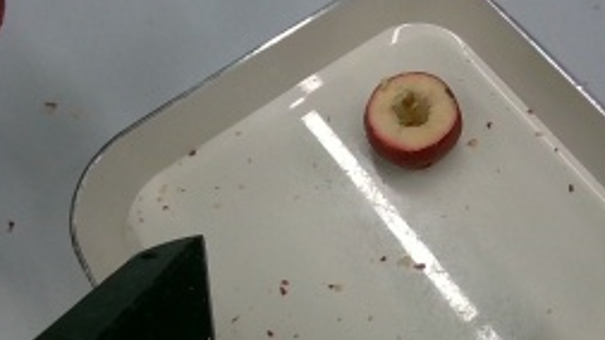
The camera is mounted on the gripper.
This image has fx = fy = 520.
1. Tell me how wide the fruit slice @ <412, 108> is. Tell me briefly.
About 2.9 centimetres.
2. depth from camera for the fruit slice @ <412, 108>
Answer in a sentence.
That's 16.1 centimetres.
